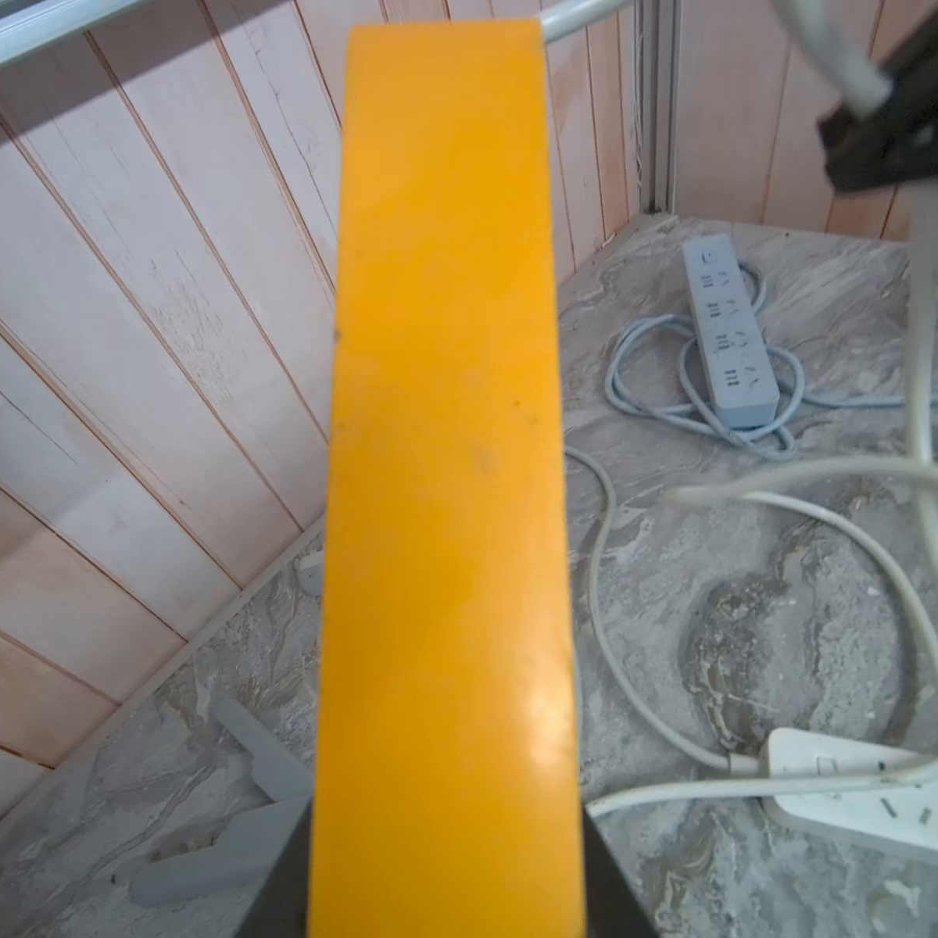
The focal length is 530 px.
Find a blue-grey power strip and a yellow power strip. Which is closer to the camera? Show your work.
Blue-grey power strip: pixel (728, 334), depth ≈ 44.0 cm
Yellow power strip: pixel (443, 406), depth ≈ 6.1 cm
Comparison: 6.1 < 44.0
Closer: yellow power strip
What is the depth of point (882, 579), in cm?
33.0
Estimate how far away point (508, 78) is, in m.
0.07
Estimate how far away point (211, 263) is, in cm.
38.0
